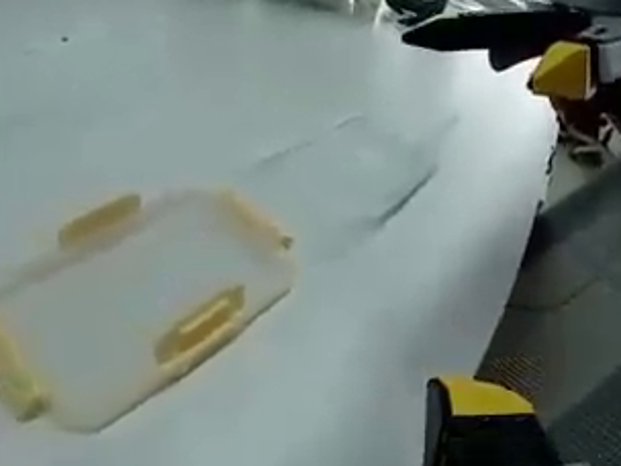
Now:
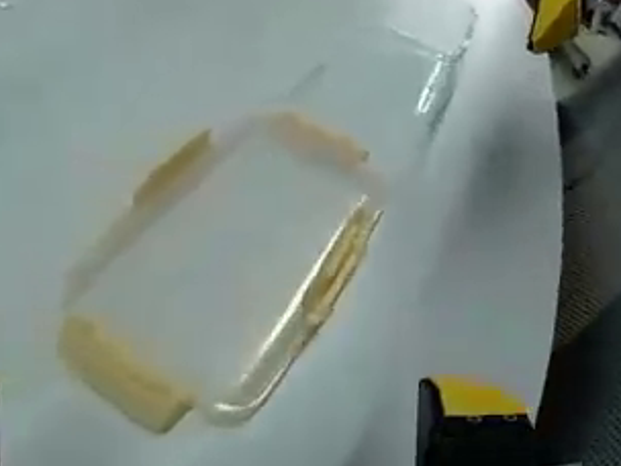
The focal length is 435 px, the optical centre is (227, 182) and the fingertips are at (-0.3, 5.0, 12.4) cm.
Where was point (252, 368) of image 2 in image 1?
[109, 394]
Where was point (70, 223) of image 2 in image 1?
[10, 247]
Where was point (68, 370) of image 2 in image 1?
out of view
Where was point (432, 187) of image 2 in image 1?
[343, 283]
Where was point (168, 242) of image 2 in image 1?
[78, 280]
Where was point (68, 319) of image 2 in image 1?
out of view
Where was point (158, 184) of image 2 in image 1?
[81, 231]
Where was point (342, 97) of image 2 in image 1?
[292, 186]
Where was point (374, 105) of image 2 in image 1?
[320, 199]
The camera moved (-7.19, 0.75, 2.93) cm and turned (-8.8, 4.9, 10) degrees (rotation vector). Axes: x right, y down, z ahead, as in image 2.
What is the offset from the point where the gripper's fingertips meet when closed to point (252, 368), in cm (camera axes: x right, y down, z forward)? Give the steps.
Same point in image 1: (109, 394)
Lens distortion: too large to triangulate
Depth ≈ 17.5 cm
Right of the camera ≈ 1.0 cm
Down from the camera ≈ 8.0 cm
Offset = (right, down, depth) - fingertips = (1.0, 8.0, 17.5) - (-0.3, 5.0, 12.4) = (1.3, 3.0, 5.1) cm
Would closing now pinch that exact spot? no
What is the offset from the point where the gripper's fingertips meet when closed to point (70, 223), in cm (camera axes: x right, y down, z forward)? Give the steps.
Same point in image 1: (10, 247)
Lens distortion: too large to triangulate
Depth ≈ 22.4 cm
Right of the camera ≈ -8.5 cm
Down from the camera ≈ 2.2 cm
Offset = (right, down, depth) - fingertips = (-8.5, 2.2, 22.4) - (-0.3, 5.0, 12.4) = (-8.2, -2.8, 10.0) cm
Would closing now pinch that exact spot? no
